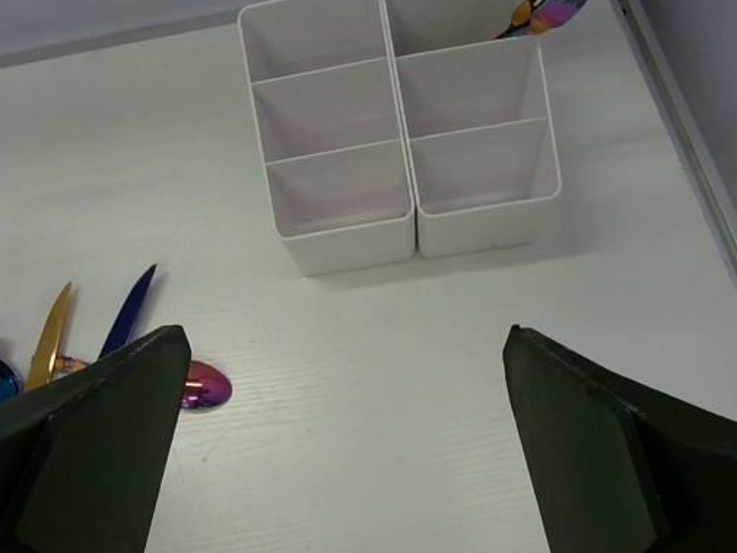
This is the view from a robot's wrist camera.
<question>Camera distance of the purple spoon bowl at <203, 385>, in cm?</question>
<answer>40.8</answer>
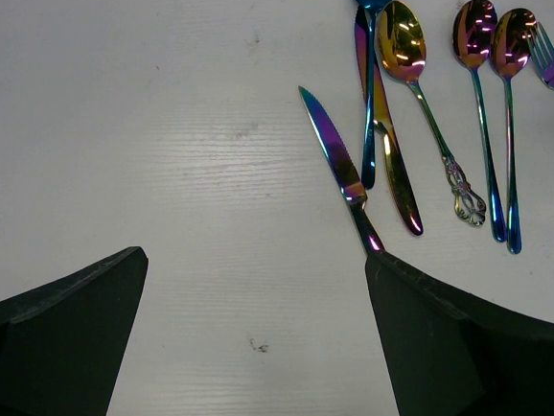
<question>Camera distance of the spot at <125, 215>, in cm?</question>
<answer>32.9</answer>
